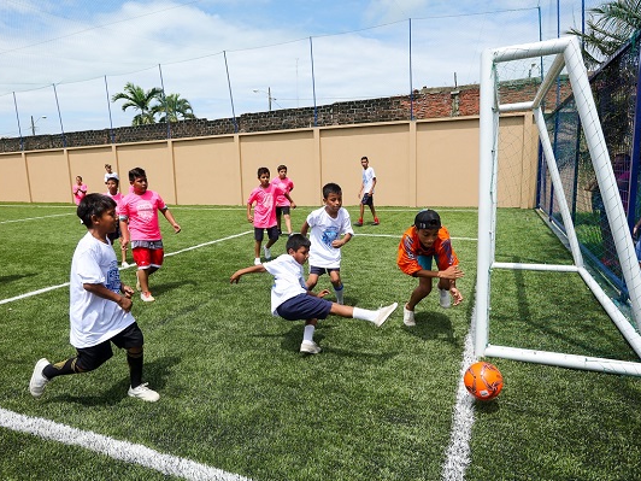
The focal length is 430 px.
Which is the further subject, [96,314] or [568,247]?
[568,247]

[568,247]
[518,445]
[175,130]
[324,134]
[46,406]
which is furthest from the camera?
[175,130]

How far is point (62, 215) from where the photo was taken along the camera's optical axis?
17.3 meters

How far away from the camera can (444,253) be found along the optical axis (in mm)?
4168

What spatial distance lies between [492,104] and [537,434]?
2.51 meters

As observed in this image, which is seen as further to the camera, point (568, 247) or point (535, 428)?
point (568, 247)

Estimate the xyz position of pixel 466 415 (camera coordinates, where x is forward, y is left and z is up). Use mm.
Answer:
(2850, -959, -1146)

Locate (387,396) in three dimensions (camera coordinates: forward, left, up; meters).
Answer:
(3.11, -0.48, -1.12)

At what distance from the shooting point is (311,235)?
5214 millimetres

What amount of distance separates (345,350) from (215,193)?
17302 mm

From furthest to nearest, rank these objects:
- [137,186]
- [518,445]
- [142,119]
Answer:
[142,119]
[137,186]
[518,445]

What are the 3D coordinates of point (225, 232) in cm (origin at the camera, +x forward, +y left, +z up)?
(1181, 261, 23)

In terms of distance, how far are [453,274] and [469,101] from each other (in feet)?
45.6

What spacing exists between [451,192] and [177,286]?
1185 centimetres

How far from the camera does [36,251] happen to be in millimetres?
9558

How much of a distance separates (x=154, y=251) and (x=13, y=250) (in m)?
6.16

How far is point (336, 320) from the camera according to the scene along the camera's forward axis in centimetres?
478

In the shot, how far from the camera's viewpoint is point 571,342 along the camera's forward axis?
4.01m

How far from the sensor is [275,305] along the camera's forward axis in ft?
12.1

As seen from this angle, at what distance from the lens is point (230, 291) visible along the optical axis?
6.02 m

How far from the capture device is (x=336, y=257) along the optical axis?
501 centimetres

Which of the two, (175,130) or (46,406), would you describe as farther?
(175,130)

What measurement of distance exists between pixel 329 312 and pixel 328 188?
180 centimetres
